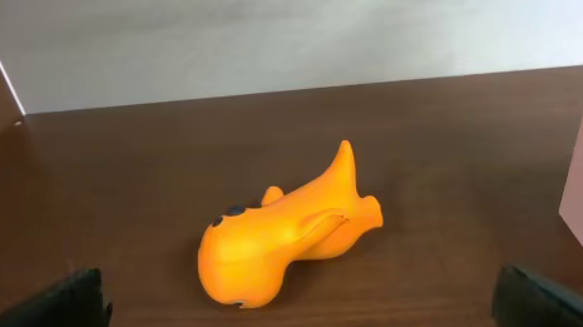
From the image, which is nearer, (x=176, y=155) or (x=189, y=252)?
(x=189, y=252)

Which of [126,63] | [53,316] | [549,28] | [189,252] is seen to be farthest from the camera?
[126,63]

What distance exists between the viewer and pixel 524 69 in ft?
1.870

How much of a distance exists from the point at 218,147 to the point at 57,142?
0.254 metres

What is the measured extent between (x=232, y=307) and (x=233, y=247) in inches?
2.39

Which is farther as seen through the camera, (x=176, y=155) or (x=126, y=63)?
(x=126, y=63)

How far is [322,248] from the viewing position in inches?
12.03

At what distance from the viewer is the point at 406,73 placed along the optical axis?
590mm

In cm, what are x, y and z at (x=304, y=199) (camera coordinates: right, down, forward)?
(0.9, 2.6, 29.9)

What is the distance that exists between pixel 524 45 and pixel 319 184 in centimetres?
43.1

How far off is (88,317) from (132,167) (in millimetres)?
432

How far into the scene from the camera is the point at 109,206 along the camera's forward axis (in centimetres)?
43.4

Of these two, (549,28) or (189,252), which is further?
(549,28)

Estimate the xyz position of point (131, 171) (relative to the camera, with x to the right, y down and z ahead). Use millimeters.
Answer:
(-189, 8, 488)

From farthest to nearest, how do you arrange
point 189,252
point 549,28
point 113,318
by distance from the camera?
point 549,28
point 189,252
point 113,318

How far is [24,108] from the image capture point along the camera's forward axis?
0.687 meters

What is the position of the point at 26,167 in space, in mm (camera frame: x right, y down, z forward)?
(-339, 4, 530)

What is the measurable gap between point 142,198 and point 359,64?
350 millimetres

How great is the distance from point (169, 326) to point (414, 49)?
0.469 meters

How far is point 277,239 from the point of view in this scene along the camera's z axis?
0.913 ft

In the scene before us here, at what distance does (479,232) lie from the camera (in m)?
0.330

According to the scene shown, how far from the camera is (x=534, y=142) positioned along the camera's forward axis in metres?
0.421

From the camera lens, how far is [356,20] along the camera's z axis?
1.818 ft
